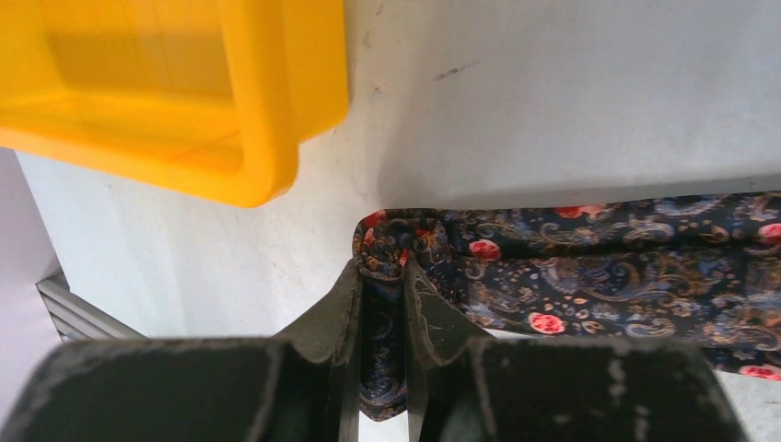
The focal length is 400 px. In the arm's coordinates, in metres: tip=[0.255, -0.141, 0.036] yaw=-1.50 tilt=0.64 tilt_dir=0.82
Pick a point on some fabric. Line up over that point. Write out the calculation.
Fabric: pixel (649, 267)
Where the gripper would land: (417, 237)
Offset right in the image: about 0.084 m
Offset up in the image: about 0.014 m (as if seen from straight overhead; perspective puts the point's pixel below the landing spot)
Image right, in the arm's axes = (cos(yaw), sin(yaw)) = (cos(-1.50), sin(-1.50)) = (0.071, -0.997)
Image up, in the arm's axes = (-sin(yaw), cos(yaw)) = (0.997, 0.071)
Move = offset right * image right + offset up * image up = 0.084 * (0.071, -0.997) + 0.014 * (0.997, 0.071) = (0.020, -0.083) m
Target = tip + move = (0.255, -0.141) + (0.020, -0.083) = (0.275, -0.224) m
Distance to move = sqrt(0.020^2 + (-0.083)^2) = 0.085 m
Already lined up (within 0.02 m)? 0.085 >= 0.02, so no
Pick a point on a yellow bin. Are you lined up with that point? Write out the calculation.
Yellow bin: pixel (167, 92)
Where the gripper would land: (417, 237)
Offset right in the image: about -0.145 m
Offset up in the image: about 0.054 m
Image right, in the arm's axes = (cos(yaw), sin(yaw)) = (cos(-1.50), sin(-1.50)) = (0.071, -0.997)
Image up, in the arm's axes = (-sin(yaw), cos(yaw)) = (0.997, 0.071)
Move = offset right * image right + offset up * image up = -0.145 * (0.071, -0.997) + 0.054 * (0.997, 0.071) = (0.044, 0.148) m
Target = tip + move = (0.255, -0.141) + (0.044, 0.148) = (0.299, 0.007) m
Distance to move = sqrt(0.044^2 + 0.148^2) = 0.154 m
Lined up (within 0.02 m)? 0.154 >= 0.02, so no
